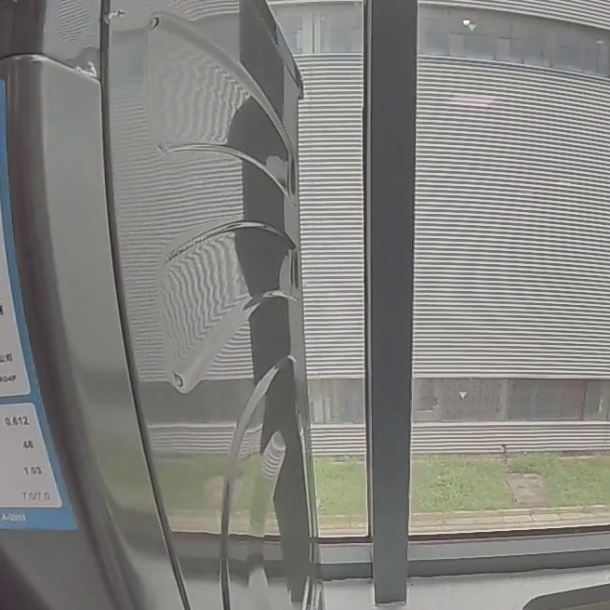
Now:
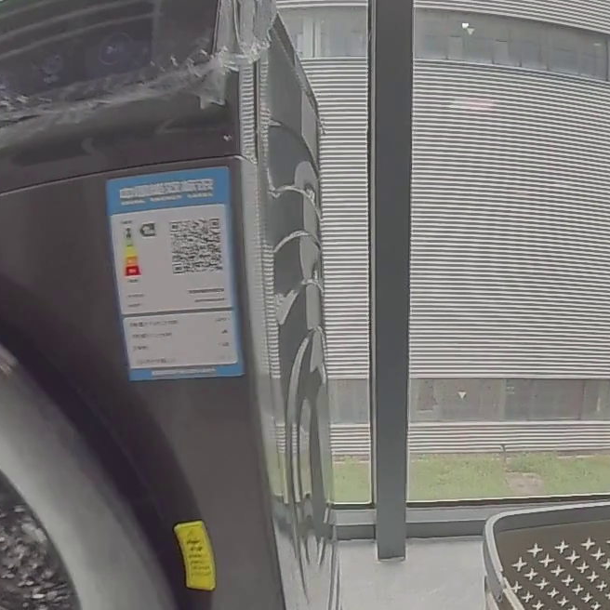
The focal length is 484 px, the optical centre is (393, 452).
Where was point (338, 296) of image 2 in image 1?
[329, 295]
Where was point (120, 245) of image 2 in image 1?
out of view
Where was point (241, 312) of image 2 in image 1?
[54, 405]
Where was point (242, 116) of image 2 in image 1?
out of view
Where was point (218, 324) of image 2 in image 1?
[14, 429]
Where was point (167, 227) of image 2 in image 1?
out of view
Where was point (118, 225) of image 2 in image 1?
out of view
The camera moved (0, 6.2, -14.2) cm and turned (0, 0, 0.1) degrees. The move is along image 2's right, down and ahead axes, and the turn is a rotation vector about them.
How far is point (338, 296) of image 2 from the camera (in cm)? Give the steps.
In image 1: (329, 295)
Lens distortion: small
Corrected for the turn = (329, 295) rotated by (0, 0, -0.1) degrees = (329, 295)
Shift in x = 329 − 338 = -9 px, too small to triangulate
Estimated depth ≈ 95.6 cm
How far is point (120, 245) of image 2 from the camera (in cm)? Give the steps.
In image 1: out of view, so can't triangulate
Estimated depth ≈ 22.0 cm
